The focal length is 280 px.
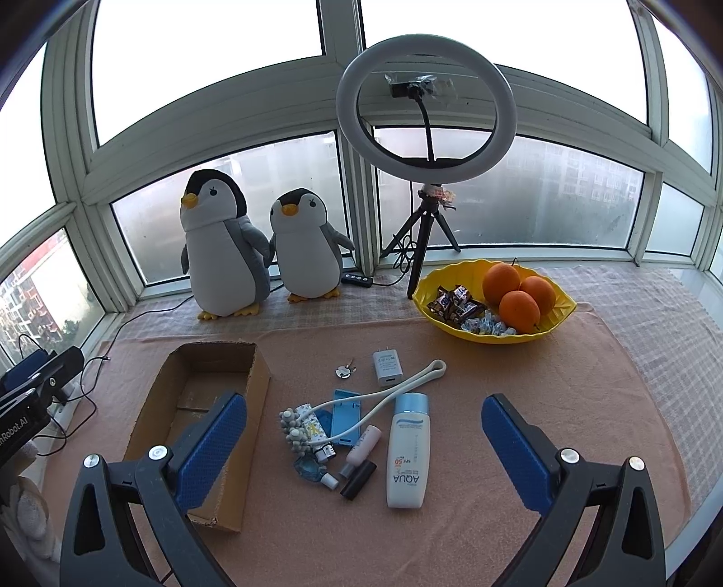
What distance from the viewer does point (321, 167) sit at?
498mm

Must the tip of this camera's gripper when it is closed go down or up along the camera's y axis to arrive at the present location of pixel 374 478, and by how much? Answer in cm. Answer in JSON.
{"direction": "down", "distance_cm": 15.1}

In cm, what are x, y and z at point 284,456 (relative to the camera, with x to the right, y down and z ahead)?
(-9.8, 17.8, 30.8)

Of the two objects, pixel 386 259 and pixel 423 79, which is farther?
pixel 386 259

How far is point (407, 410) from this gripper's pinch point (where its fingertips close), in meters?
0.209

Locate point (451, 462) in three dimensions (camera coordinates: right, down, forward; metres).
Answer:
(0.104, 0.175, 0.284)

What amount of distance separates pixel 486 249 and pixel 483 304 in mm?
224

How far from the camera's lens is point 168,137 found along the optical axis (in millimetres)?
364

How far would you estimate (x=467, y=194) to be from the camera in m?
0.545

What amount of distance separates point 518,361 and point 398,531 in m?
0.300

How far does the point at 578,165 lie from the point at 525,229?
0.241m

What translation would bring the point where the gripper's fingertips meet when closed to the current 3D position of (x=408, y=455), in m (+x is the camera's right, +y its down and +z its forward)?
(0.048, 0.118, 0.145)

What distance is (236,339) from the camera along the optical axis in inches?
18.98

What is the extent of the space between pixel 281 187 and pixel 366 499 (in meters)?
0.561

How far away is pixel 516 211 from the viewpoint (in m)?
0.565

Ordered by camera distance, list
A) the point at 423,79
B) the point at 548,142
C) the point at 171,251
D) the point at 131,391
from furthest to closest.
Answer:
the point at 171,251 > the point at 548,142 > the point at 131,391 > the point at 423,79

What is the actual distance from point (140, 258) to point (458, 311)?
32.45 inches

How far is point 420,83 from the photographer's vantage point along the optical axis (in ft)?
1.051

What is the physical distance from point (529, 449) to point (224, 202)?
0.535m

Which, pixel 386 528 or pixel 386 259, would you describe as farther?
pixel 386 259

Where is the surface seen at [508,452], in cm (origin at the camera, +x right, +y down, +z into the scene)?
(5.2, 4.9, 8.1)

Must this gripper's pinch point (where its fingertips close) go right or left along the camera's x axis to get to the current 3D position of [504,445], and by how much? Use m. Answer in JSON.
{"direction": "right", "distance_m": 0.050}

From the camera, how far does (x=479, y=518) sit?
0.734 ft

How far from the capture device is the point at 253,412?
12.87 inches

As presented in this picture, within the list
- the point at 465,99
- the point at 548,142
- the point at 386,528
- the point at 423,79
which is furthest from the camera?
the point at 548,142

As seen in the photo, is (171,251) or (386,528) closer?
(386,528)

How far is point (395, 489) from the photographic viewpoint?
25.1 cm
